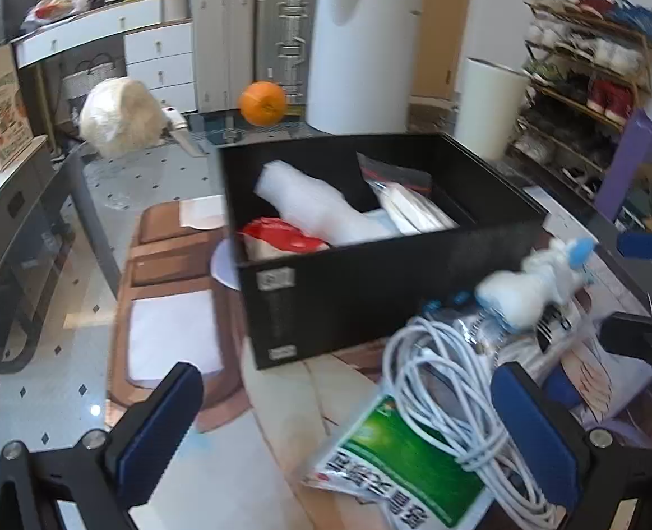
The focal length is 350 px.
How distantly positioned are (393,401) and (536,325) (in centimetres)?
9.9

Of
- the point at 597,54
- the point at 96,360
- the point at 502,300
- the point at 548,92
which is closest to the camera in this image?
the point at 502,300

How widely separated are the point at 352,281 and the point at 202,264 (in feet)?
0.423

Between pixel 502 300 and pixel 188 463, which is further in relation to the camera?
pixel 502 300

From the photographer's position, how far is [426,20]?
186.2cm

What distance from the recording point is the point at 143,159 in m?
1.332

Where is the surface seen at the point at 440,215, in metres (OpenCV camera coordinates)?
(0.081, -0.036, 0.235)

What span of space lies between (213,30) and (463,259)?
167.2 cm

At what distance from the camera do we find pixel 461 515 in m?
0.109

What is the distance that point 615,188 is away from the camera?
997mm

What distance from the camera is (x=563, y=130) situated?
49.45 inches

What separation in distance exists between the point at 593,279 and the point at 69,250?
1.257 meters

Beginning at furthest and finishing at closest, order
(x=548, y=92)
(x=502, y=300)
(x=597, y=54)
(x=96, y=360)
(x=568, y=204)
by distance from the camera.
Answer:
(x=548, y=92)
(x=597, y=54)
(x=96, y=360)
(x=568, y=204)
(x=502, y=300)

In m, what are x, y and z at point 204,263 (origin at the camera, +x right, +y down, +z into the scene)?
(-0.085, -0.001, 0.232)

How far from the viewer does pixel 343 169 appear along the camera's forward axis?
0.242 meters

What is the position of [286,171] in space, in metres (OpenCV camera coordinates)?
(-0.026, -0.059, 0.213)

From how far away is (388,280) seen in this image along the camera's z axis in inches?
6.22

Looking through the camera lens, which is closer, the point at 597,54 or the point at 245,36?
the point at 597,54

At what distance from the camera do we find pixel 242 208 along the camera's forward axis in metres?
0.231

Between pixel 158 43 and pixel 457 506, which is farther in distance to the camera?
pixel 158 43

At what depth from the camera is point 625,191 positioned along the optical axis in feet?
3.103

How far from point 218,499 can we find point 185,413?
6.5 centimetres

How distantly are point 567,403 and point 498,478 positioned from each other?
0.285 ft
